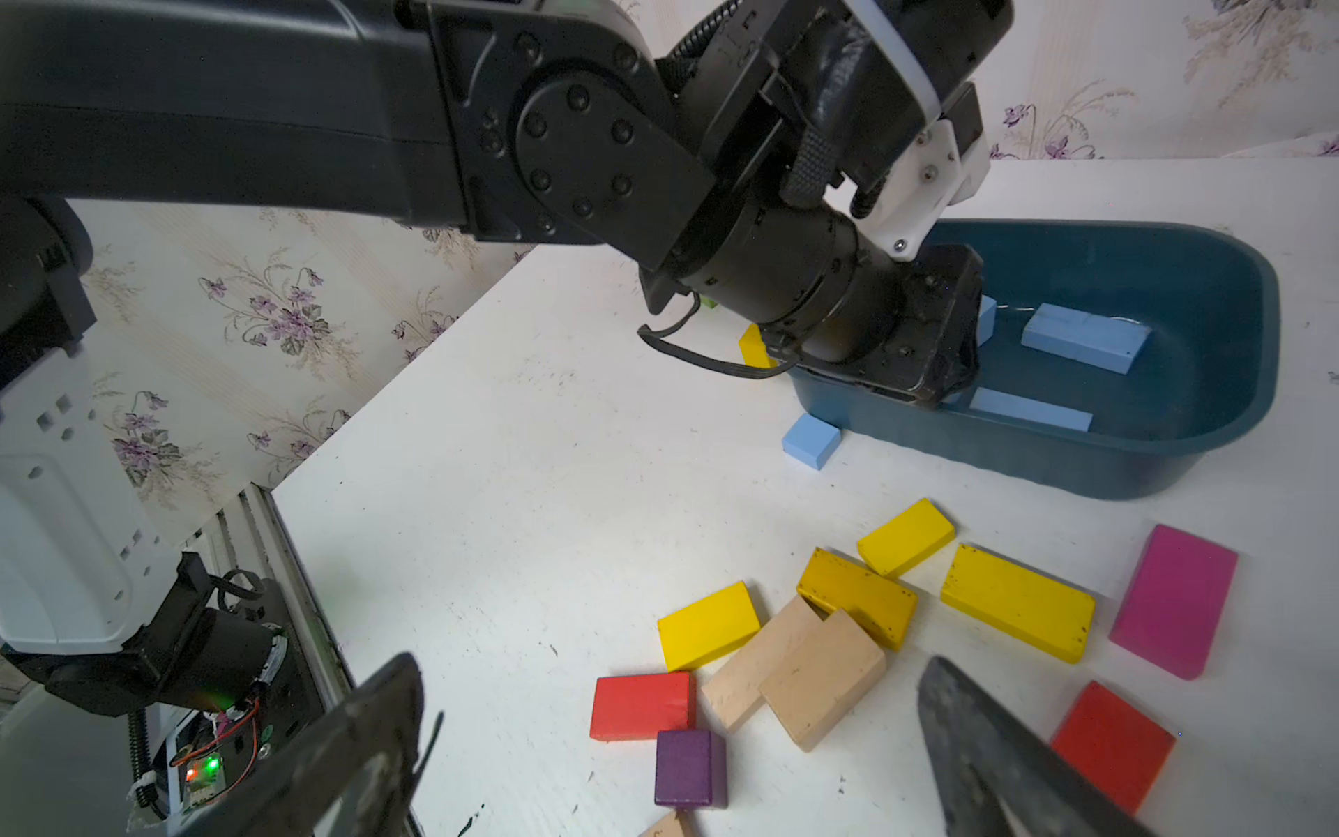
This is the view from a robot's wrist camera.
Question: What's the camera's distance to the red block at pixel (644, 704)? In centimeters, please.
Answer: 27.0

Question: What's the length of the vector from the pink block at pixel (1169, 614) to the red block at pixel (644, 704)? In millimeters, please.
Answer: 261

